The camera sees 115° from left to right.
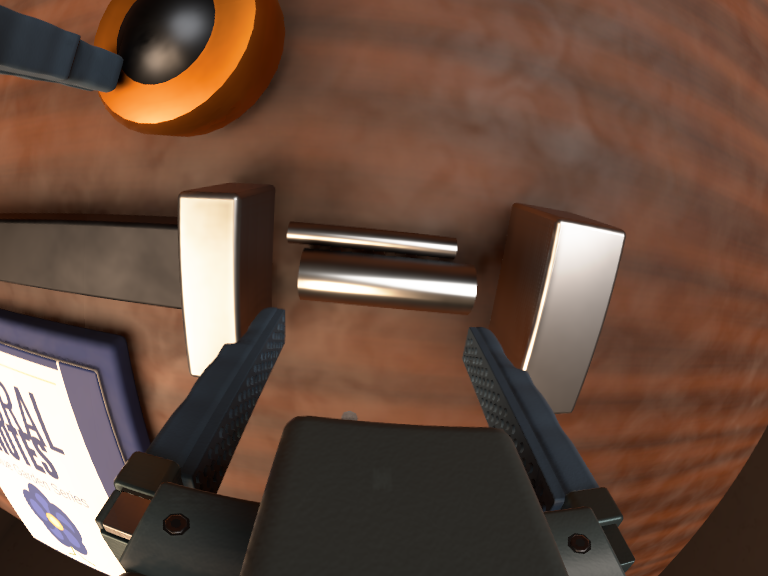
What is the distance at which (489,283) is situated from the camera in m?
0.218

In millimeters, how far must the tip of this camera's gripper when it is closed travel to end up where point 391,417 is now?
104

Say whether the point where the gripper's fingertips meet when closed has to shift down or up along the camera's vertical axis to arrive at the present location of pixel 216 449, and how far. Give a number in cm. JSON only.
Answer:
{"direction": "down", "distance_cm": 1.9}

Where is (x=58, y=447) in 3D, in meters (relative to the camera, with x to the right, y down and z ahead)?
(-0.291, 0.143, 0.232)

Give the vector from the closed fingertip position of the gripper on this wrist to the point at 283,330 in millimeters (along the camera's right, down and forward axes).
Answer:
(-40, -3, -7)

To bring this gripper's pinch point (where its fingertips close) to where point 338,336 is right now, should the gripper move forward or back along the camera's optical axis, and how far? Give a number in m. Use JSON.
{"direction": "forward", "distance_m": 0.060}

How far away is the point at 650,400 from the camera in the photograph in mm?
253

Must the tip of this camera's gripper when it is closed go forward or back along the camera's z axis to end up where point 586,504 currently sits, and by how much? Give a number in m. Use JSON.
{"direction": "back", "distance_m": 0.099}

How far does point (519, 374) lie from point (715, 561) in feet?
6.389

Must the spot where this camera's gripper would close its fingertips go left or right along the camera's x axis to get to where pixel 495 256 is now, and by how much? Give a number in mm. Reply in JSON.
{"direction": "right", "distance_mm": 68}

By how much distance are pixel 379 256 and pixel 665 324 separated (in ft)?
0.722

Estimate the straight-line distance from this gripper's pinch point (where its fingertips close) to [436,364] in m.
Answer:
0.081

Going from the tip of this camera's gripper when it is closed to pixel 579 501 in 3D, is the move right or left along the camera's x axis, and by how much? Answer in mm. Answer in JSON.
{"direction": "right", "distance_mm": 48}

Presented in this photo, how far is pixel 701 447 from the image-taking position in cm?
28.0

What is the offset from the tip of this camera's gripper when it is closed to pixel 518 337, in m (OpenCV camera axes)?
(0.069, 0.003, 0.010)

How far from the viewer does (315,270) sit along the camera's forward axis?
187mm

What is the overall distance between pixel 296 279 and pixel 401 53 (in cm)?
13.9

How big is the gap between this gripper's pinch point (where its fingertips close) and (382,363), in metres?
0.071

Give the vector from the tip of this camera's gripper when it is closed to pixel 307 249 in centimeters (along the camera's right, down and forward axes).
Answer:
(-3.6, -4.1, 2.7)

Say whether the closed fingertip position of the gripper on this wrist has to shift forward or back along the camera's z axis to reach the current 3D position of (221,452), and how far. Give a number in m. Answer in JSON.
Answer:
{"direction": "back", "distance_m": 0.080}
